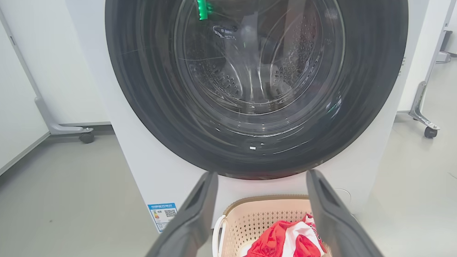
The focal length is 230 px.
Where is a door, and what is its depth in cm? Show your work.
Pixel: (146, 113)
Edges: (116, 77), (396, 77)
Span in pixels = 396 - 116 = 280 px
Real span ≈ 47.9 cm
Distance from the camera = focal length * real span / span in pixels = 230 * 47.9 / 280 = 39.3 cm
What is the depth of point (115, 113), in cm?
43.5
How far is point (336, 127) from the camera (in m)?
0.442
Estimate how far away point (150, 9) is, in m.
0.345
